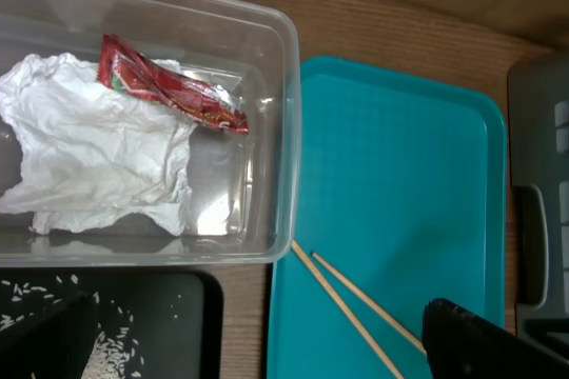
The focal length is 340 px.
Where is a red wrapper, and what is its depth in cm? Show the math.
Location: (130, 74)
Opposite edges: (102, 56), (248, 128)
Size in the image = sqrt((248 - 102)**2 + (128 - 56)**2) = 163 px
Real size ~ 13.2 cm
Distance from the camera = focal length * real size / size in the image = 340 * 13.2 / 163 = 27.5 cm
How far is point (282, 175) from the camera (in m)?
0.252
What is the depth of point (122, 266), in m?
0.302
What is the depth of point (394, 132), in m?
0.401
